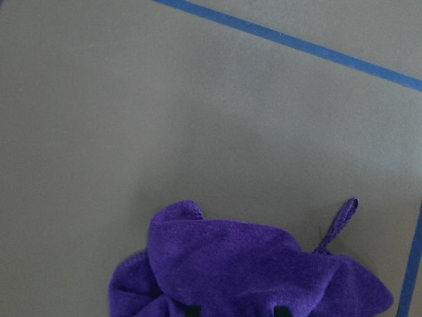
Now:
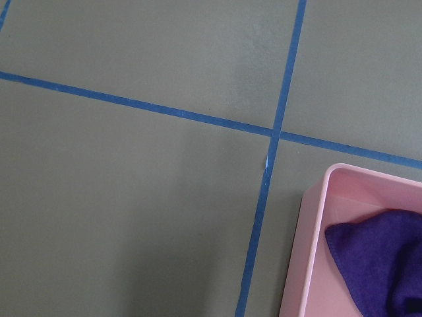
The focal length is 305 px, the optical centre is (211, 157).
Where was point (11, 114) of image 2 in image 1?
[69, 22]
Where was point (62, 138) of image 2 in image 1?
[148, 67]
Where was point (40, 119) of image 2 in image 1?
[114, 35]
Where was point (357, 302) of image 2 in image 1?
out of view
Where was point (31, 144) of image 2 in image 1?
[99, 70]
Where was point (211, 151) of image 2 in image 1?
[366, 110]
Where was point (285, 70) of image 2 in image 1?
out of view
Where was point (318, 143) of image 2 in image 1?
out of view
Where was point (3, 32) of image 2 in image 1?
out of view
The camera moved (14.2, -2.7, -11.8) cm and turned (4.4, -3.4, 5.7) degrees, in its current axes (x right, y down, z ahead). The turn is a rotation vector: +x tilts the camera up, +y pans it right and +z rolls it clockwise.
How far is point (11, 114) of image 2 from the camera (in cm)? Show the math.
Match in image 1: (69, 22)
Lens distortion: small
Corrected for the turn = (69, 22) rotated by (-4.4, 3.4, -5.7) degrees = (83, 65)
Disparity in x = 83 - 11 = 72 px
Pixels from centre = 83 - 211 = -128 px
Depth = (focal length * move right - pixels from centre * move ahead) / disparity = (305 * 14.2 - (-128) * (-11.8)) / 72 = (4331 - 1510.4) / 72 = 2820.6 / 72 = 39.2 cm
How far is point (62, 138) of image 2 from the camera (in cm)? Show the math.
Match in image 1: (148, 67)
Lens distortion: small
Corrected for the turn = (148, 67) rotated by (-4.4, 3.4, -5.7) degrees = (160, 98)
Disparity in x = 160 - 62 = 98 px
Pixels from centre = 160 - 211 = -51 px
Depth = (focal length * move right - pixels from centre * move ahead) / disparity = (305 * 14.2 - (-51) * (-11.8)) / 98 = (4331 - 601.8) / 98 = 3729.2 / 98 = 38.1 cm
